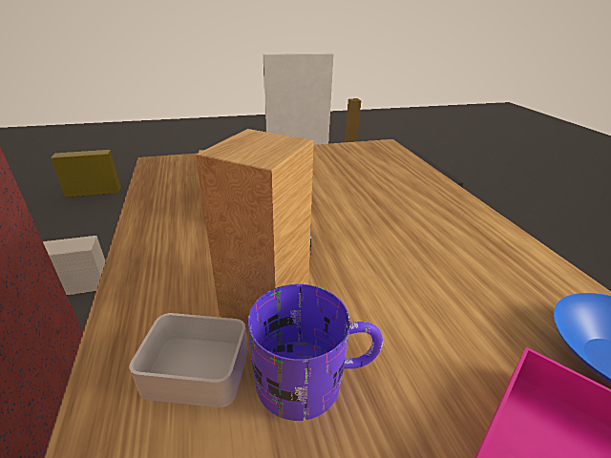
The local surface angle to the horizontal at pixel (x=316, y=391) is 89 degrees.
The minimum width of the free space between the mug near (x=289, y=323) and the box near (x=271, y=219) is 0.5 in.
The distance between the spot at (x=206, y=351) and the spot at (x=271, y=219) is 6.8 in.
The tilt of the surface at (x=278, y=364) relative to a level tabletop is 90 degrees.
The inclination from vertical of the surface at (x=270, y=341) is 2 degrees.
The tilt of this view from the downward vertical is 58 degrees.
